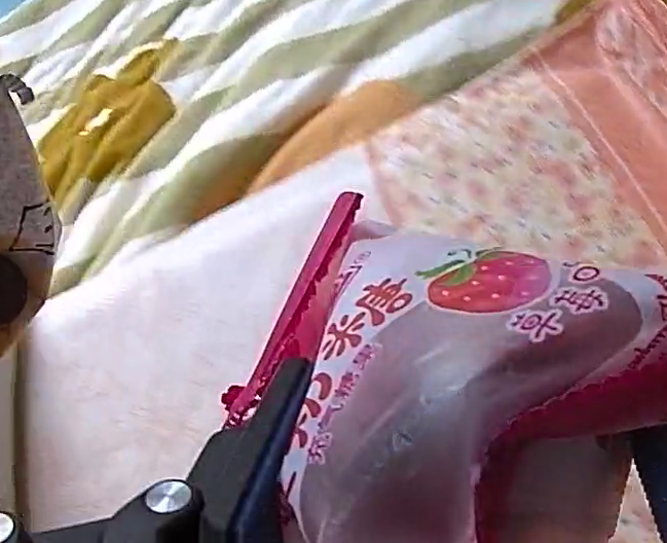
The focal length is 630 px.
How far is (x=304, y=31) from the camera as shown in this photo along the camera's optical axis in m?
0.75

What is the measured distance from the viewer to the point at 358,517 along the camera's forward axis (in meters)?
0.09

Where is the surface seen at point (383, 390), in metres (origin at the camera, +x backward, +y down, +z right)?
(-0.090, 0.017, 0.007)

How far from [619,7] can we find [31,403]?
439 mm

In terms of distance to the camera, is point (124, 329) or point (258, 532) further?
point (124, 329)

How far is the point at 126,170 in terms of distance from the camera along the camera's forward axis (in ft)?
2.46

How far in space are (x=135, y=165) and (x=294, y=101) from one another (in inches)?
8.63

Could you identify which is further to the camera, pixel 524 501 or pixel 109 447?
pixel 109 447

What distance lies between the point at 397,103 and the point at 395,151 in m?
0.29

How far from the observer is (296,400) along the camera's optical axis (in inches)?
4.09

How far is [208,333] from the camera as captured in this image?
1.117 ft

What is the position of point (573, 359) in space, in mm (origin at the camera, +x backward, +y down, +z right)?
(-80, 12, 32)

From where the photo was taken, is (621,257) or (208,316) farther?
(208,316)

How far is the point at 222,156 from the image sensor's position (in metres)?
0.67

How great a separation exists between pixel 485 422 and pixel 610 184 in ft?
0.86

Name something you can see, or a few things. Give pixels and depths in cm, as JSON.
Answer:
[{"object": "pink strawberry packet", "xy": [469, 427], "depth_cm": 7.8}]

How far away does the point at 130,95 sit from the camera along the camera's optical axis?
82.3cm

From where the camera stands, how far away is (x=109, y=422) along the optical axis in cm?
33.8
